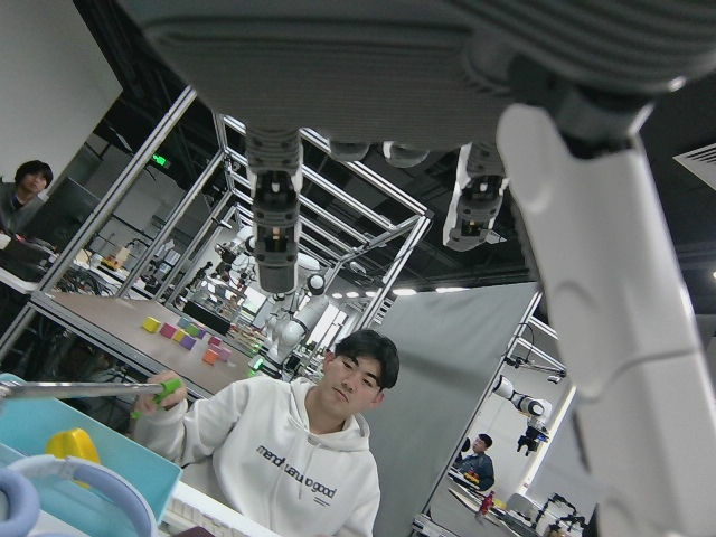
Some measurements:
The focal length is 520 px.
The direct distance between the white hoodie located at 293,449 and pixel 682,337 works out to 140.7cm.
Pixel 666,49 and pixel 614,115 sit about 1.0cm from each other.
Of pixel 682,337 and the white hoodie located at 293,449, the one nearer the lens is pixel 682,337.
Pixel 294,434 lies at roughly 139.9cm from the camera.
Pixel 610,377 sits 6.9cm from the camera.
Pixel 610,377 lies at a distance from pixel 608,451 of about 1.0cm.
